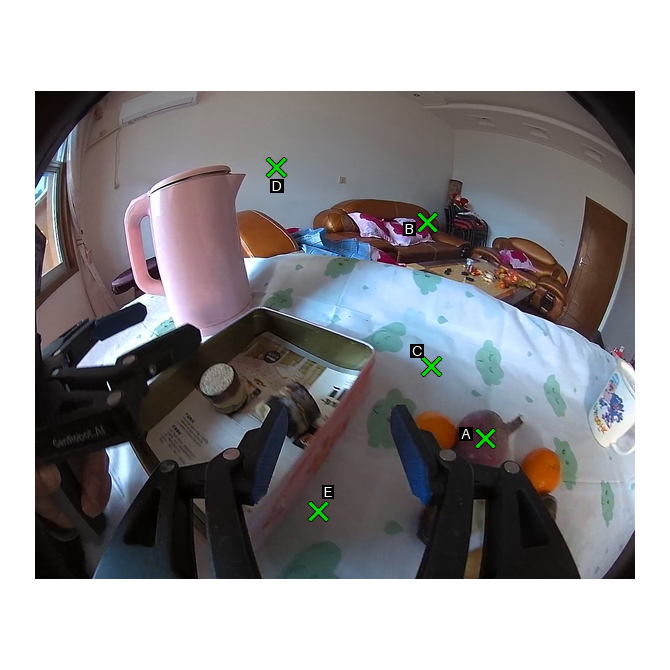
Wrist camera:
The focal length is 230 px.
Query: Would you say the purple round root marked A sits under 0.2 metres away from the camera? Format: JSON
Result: {"estimate": true}
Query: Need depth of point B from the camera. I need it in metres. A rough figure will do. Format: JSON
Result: {"estimate_m": 2.9}
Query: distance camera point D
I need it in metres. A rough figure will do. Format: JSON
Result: {"estimate_m": 1.8}
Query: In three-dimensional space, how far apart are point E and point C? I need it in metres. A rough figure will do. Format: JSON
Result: {"estimate_m": 0.2}
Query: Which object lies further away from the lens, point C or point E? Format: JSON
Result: {"estimate": "point C"}
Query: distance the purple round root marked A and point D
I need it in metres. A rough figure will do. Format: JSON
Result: {"estimate_m": 2.6}
